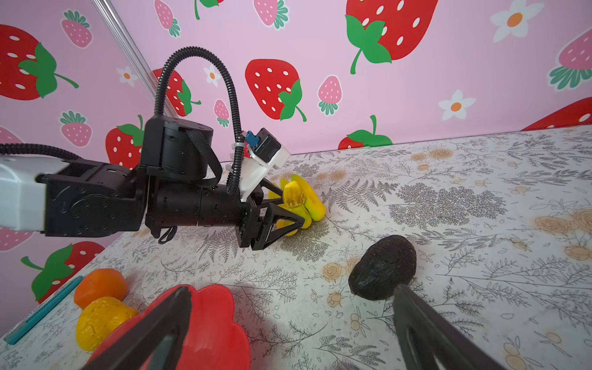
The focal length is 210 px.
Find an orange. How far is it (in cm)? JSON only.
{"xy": [103, 283], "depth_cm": 39.3}
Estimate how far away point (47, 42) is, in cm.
57.1
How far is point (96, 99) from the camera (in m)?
0.657
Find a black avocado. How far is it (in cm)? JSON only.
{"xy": [385, 267], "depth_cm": 23.9}
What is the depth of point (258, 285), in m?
0.337
